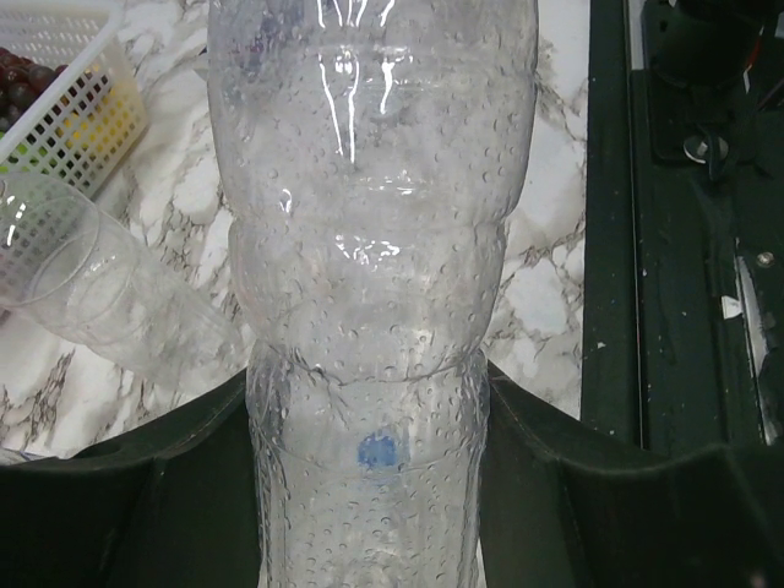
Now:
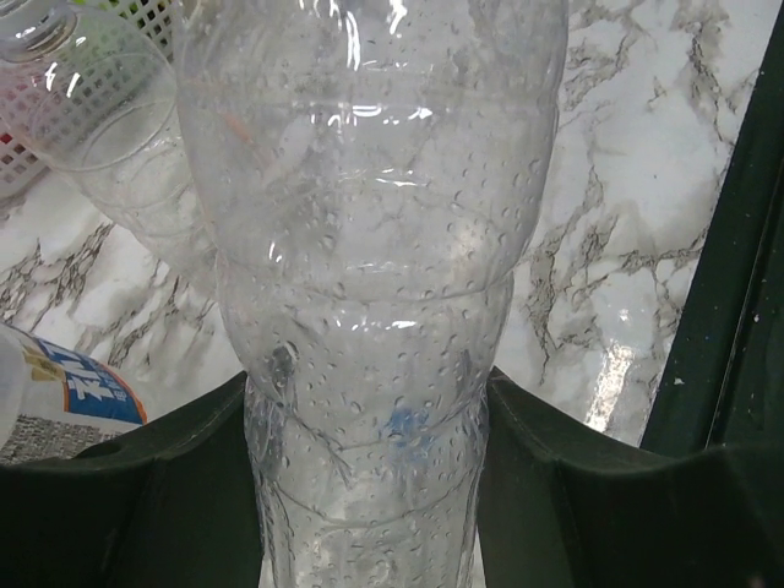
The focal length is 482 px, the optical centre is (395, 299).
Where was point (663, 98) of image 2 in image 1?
hidden
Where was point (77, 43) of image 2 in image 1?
[8, 202]
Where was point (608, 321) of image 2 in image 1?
[525, 311]
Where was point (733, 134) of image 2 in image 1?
[582, 132]
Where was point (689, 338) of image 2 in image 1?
[599, 306]
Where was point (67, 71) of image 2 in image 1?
[3, 227]
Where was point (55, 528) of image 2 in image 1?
on the gripper
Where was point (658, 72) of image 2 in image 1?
hidden
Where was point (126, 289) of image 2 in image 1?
[97, 407]
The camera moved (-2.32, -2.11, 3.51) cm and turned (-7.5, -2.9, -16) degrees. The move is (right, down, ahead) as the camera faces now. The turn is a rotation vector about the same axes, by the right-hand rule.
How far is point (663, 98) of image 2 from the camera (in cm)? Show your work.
Match in image 1: hidden, so can't triangulate
Estimated depth ≈ 34.7 cm
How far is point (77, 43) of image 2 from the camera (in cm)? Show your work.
Match in image 1: (8, 202)
Lens distortion: small
With the camera's turn undone = (8, 202) rotated by (7.5, 2.9, 16) degrees = (79, 37)
Disparity in y = 37 − 43 = -6 px, too small to triangulate
Estimated depth ≈ 16.0 cm
